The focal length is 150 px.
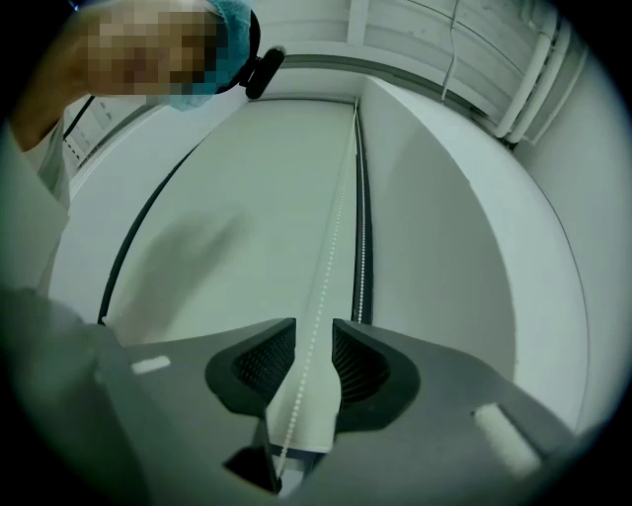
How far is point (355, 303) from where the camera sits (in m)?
0.25

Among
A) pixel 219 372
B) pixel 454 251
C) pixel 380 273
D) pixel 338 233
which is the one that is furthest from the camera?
pixel 338 233

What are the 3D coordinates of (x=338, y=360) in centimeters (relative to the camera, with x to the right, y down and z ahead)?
(1.6, 8.1, 9.5)

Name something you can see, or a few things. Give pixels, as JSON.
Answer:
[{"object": "chain", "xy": [336, 227]}]

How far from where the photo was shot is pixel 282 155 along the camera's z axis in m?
0.42

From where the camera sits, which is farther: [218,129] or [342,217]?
[218,129]

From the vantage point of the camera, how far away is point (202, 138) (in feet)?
1.67

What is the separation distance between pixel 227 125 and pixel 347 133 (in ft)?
1.96

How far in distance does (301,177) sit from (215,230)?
25.5cm

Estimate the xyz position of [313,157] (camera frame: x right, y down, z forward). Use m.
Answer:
(-0.010, -0.289, 0.423)

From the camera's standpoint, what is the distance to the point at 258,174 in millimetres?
381

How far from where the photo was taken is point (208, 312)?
228 millimetres

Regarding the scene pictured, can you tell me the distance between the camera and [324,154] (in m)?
0.43

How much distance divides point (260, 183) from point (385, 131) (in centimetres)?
33.4

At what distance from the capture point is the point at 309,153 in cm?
43.2

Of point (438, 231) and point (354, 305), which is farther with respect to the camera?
point (354, 305)

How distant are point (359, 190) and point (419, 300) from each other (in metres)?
0.32

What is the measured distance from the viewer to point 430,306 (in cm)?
11.2
